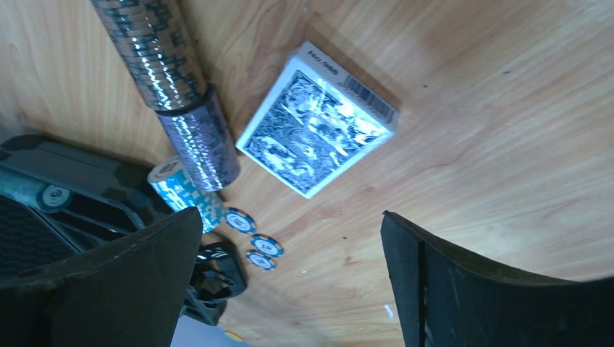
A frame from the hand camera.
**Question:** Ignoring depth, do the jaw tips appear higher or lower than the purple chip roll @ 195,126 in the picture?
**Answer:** Lower

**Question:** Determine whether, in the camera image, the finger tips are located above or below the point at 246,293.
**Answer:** Above

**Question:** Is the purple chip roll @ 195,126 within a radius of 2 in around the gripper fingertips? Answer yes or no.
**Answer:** No

